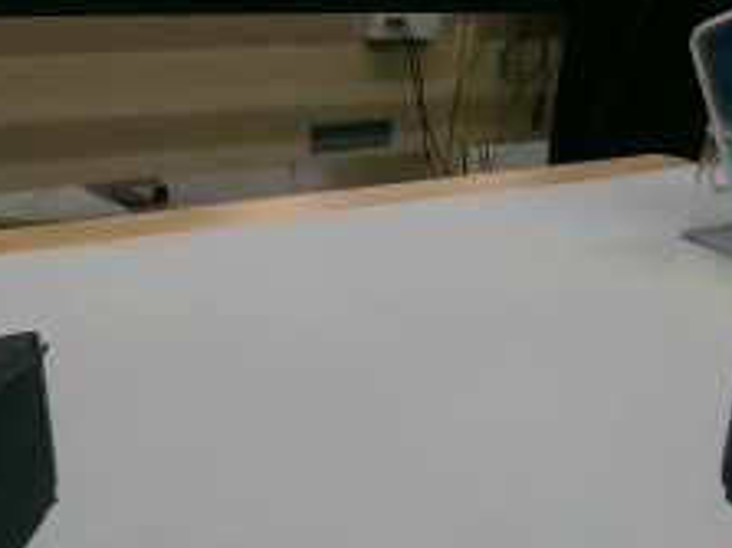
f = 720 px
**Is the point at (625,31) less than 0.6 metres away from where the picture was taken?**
no

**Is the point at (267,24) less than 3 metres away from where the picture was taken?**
yes

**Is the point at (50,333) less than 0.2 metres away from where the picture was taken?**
no

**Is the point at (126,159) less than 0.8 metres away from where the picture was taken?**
no

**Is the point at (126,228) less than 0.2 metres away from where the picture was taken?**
no

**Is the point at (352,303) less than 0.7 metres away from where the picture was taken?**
yes

